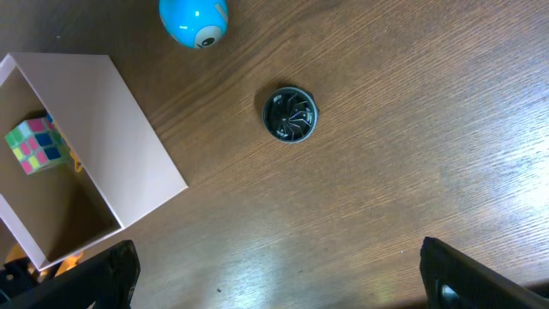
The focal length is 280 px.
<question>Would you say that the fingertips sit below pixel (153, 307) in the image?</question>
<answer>no</answer>
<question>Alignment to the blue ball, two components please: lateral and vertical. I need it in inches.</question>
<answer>left 2.6 in / up 3.1 in</answer>
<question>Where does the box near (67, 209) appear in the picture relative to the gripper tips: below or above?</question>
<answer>above</answer>
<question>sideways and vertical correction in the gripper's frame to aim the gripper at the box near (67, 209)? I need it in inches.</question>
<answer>left 11.5 in / down 6.4 in</answer>
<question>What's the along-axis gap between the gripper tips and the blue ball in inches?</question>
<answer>approximately 7.3 in</answer>
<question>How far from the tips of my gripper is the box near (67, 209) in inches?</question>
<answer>approximately 16.5 in</answer>
